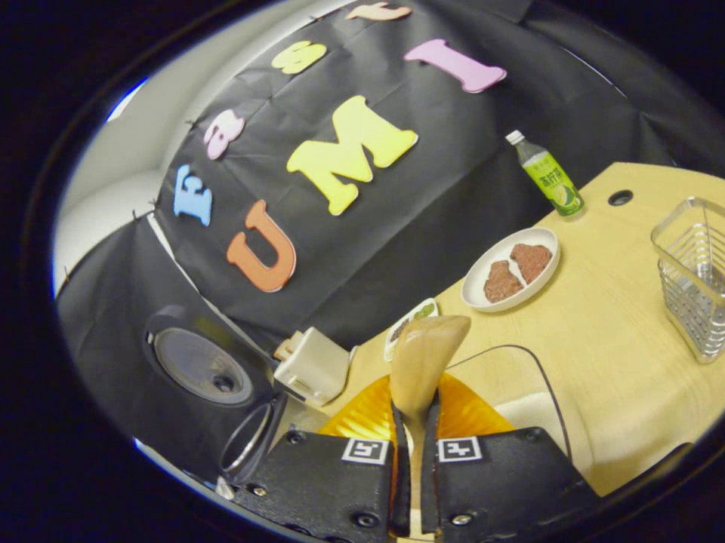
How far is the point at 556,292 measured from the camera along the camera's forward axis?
272 mm

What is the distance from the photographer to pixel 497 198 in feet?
1.84

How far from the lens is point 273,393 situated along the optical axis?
0.33 metres

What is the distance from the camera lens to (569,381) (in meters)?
0.15

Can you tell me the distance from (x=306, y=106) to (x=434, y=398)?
91.2cm

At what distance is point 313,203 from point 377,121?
1.128ft

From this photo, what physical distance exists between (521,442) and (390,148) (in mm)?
724

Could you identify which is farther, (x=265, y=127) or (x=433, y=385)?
(x=265, y=127)

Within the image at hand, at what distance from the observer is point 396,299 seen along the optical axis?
750mm

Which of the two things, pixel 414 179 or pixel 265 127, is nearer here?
pixel 414 179

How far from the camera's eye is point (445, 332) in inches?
3.57

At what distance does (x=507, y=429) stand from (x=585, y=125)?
87.6cm

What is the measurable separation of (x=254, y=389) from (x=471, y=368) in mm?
337

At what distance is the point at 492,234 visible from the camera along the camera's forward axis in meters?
0.60

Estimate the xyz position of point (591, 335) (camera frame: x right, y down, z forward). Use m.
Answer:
(0.250, 0.082, 0.171)

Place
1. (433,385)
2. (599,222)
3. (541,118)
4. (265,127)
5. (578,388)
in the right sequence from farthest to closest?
(265,127), (541,118), (599,222), (578,388), (433,385)

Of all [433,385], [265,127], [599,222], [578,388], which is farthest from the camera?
[265,127]

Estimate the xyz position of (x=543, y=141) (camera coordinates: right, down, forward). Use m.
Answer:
(0.479, -0.432, 0.448)

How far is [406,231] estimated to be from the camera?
67.0 cm

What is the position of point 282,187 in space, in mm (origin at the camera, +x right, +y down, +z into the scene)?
(-285, -318, 754)

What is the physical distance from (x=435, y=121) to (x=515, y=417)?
2.446 ft

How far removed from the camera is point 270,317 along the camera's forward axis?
0.92 metres

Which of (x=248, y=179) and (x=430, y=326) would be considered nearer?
(x=430, y=326)
